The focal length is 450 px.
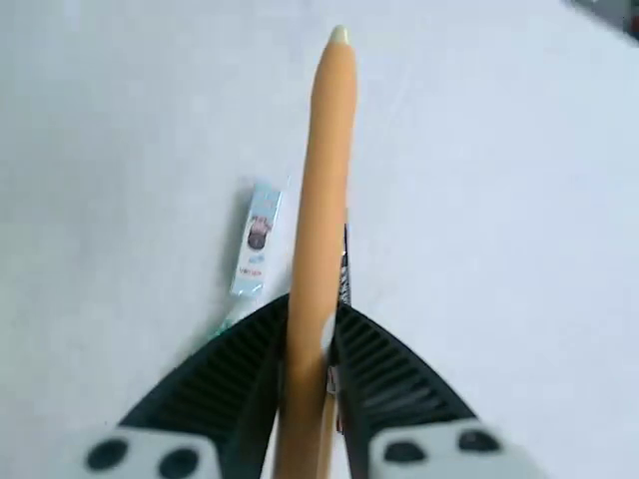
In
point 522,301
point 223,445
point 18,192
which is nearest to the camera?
point 223,445

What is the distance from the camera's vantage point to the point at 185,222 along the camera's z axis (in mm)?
238

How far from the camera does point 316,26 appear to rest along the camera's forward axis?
26.8cm

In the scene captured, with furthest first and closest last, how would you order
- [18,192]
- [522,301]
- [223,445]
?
[522,301]
[18,192]
[223,445]

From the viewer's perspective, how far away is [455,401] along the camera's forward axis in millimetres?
90

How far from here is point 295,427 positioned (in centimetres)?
11.0

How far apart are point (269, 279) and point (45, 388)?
4.59 inches

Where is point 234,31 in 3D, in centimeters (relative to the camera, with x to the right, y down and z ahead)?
(-5.3, -11.7, 25.3)

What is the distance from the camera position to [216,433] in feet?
0.27

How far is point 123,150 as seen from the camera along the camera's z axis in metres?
0.23

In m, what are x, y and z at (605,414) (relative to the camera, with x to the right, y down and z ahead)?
(0.190, 0.120, 0.310)

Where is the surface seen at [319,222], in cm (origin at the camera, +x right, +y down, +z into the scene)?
(-0.2, -0.4, 10.6)

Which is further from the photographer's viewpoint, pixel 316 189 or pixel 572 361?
pixel 572 361

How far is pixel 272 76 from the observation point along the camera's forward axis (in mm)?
258

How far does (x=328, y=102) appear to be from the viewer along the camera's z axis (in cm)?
10.6

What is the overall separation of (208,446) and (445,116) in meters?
0.26

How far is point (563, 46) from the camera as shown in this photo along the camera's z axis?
0.33 metres

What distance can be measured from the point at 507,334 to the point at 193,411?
249mm

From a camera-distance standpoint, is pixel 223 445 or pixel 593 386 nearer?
pixel 223 445

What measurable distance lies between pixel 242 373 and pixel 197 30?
212 millimetres

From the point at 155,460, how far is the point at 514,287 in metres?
0.27

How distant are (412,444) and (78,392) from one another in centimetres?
19.7
